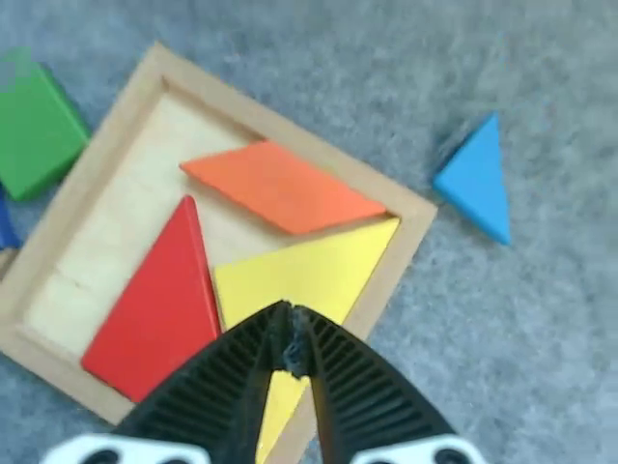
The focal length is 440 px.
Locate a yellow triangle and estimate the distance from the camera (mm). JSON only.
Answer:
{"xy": [310, 270], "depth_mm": 175}

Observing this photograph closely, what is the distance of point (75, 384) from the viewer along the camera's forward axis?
169 millimetres

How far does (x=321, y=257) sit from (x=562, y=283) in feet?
0.32

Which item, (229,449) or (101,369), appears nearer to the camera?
(229,449)

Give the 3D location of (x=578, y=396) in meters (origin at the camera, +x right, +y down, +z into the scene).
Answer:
(0.106, 0.066, 0.170)

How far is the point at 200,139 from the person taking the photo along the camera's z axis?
0.19 m

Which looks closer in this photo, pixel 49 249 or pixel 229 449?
pixel 229 449

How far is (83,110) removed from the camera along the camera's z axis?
0.627 feet

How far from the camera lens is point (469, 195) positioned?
175 millimetres

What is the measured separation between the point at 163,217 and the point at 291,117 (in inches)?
2.70

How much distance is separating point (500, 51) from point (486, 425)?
155 mm

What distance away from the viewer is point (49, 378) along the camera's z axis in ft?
0.56

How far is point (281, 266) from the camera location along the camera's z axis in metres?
0.17

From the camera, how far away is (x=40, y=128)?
0.18 m

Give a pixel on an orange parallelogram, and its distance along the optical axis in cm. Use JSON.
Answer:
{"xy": [279, 184], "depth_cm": 17.7}

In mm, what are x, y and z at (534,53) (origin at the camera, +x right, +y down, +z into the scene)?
(100, -75, 192)

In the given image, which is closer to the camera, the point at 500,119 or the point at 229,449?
the point at 229,449

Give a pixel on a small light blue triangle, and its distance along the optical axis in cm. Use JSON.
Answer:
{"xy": [476, 179], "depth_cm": 17.5}

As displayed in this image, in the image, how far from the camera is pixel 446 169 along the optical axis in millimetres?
176

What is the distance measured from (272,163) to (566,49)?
137 mm
